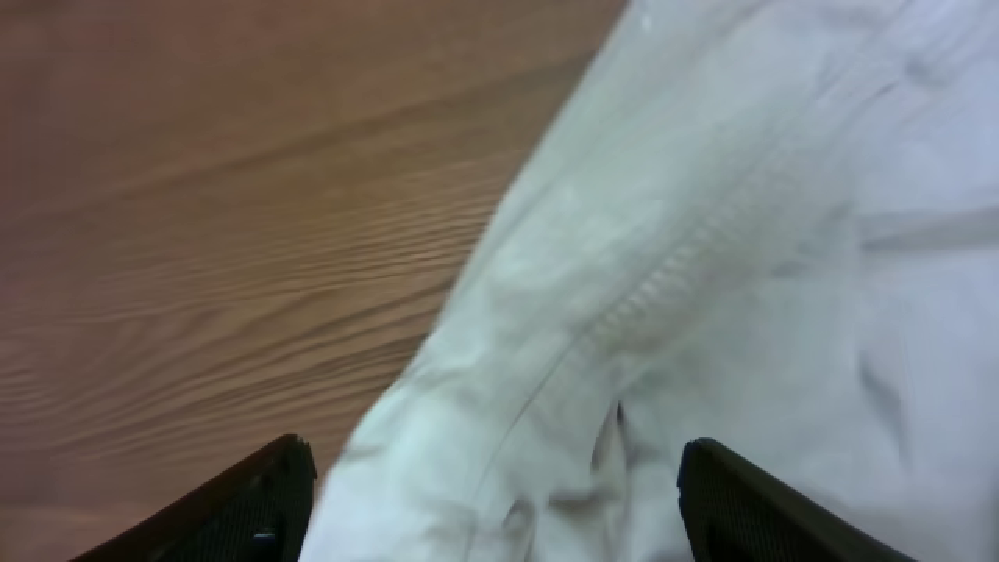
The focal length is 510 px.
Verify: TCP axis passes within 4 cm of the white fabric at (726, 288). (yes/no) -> No
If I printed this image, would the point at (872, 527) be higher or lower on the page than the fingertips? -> Lower
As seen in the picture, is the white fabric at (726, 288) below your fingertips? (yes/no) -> No
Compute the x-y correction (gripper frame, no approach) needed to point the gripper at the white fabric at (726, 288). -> Right: 9.8 cm, then down: 2.1 cm
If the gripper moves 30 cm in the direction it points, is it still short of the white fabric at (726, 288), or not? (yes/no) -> No
